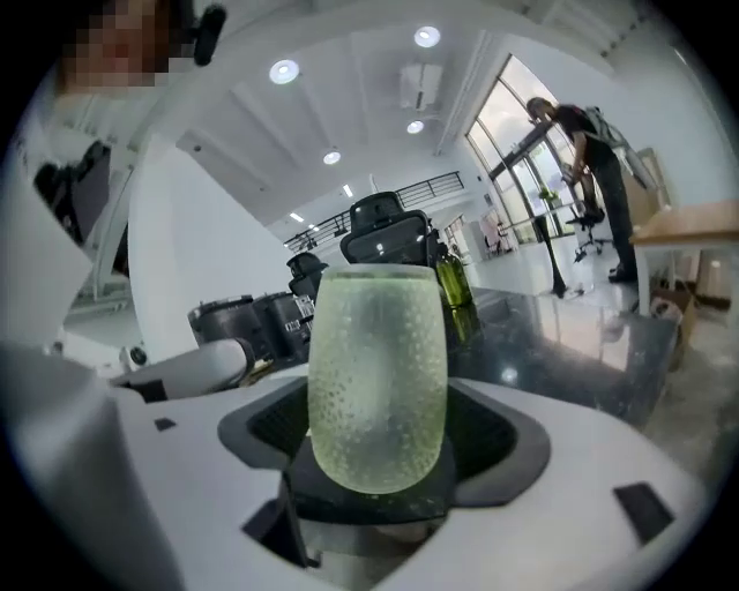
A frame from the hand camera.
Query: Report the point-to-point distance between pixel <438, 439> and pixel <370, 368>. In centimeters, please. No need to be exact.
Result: 7 cm
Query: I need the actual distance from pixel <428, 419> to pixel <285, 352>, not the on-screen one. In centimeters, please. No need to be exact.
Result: 183 cm
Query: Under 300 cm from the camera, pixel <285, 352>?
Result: yes
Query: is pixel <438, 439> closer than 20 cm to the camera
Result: yes
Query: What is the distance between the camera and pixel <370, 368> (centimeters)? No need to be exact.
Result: 8 cm
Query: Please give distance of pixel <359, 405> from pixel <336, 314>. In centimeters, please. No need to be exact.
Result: 5 cm
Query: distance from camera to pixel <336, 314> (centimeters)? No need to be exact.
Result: 9 cm
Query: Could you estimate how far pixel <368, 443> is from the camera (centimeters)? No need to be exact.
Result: 8 cm
